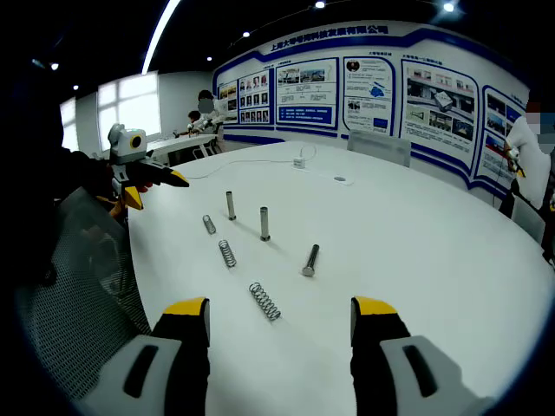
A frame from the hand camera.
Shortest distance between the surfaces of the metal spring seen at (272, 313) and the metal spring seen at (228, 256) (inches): 1.8
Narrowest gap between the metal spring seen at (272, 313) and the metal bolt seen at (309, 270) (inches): 2.4
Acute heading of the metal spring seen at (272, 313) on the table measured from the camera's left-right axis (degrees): 58
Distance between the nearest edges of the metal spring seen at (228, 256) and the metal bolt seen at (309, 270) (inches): 3.7
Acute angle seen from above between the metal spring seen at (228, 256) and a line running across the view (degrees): 60
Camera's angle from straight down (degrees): 61
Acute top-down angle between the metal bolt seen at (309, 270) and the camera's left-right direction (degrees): 73
